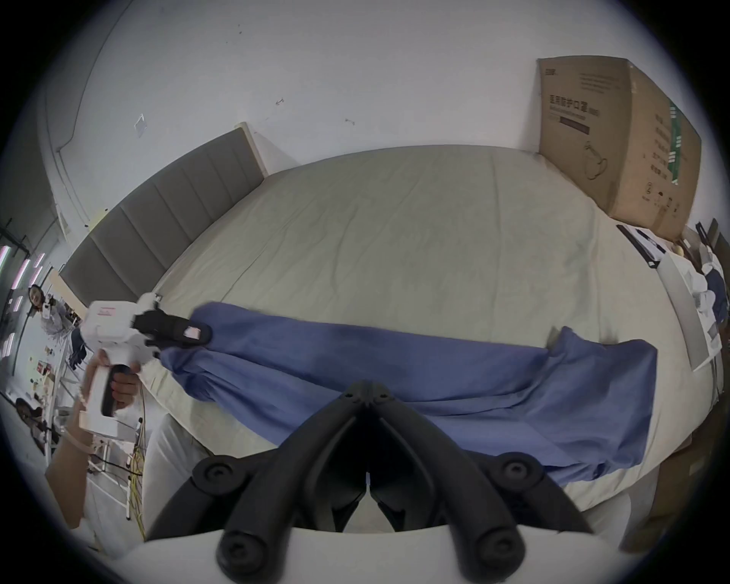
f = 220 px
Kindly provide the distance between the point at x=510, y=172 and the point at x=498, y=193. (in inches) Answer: approximately 8.2 inches
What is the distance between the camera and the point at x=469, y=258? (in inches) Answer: approximately 12.3 inches
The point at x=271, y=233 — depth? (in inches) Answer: approximately 20.4 inches
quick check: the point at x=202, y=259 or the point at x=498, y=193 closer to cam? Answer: the point at x=498, y=193
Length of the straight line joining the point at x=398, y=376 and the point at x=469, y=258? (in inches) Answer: approximately 8.5 inches
